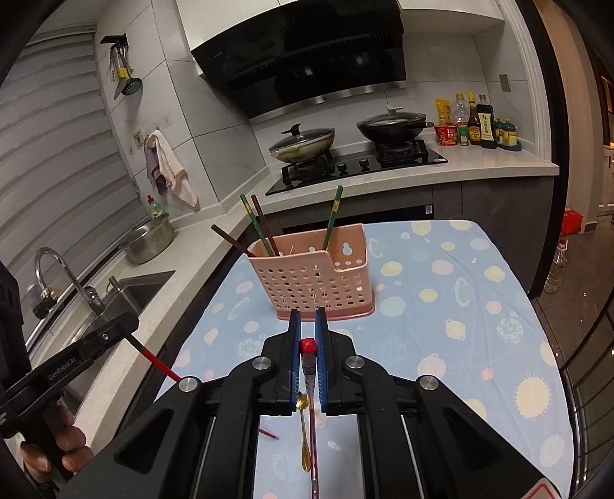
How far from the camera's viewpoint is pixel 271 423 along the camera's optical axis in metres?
0.274

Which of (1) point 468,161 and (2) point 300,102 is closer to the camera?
(1) point 468,161

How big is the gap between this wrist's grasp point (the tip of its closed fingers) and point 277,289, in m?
0.278

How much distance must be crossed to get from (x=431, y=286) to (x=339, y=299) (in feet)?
0.577

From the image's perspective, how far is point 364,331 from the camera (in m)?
0.368

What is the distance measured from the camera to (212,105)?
34.84 inches

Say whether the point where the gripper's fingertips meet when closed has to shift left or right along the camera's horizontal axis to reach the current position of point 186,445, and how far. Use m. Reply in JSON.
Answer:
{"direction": "left", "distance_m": 0.035}

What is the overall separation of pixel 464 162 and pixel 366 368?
0.936 metres

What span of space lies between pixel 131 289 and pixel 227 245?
0.404m

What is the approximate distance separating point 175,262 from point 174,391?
2.457ft

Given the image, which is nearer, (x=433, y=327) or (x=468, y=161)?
(x=433, y=327)

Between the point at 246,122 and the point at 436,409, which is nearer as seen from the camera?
the point at 436,409

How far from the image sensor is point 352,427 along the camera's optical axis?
0.798 ft

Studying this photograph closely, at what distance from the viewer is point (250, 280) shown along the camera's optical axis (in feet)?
1.917

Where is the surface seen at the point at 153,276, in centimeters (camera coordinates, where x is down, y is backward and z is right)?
(6.2, -65.9, -50.7)

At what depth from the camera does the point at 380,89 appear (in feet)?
3.157

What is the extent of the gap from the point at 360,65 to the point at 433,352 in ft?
3.910

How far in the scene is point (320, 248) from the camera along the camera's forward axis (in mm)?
404

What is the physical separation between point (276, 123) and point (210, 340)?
4.052 ft

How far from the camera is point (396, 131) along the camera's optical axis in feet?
2.684

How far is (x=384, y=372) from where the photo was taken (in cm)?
7.1

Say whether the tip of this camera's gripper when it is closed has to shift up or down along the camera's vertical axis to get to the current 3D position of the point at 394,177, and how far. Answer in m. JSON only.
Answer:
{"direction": "up", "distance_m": 0.309}

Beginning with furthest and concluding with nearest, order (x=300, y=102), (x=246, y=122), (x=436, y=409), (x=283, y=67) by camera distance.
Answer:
(x=246, y=122)
(x=300, y=102)
(x=283, y=67)
(x=436, y=409)

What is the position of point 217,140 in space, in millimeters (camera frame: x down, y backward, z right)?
(-535, -930, -416)

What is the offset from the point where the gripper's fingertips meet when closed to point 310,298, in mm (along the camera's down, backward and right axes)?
(31, -263, 2)

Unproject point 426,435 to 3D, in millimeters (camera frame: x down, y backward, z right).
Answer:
(52, -49, 34)

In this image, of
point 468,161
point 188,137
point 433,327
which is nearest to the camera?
point 433,327
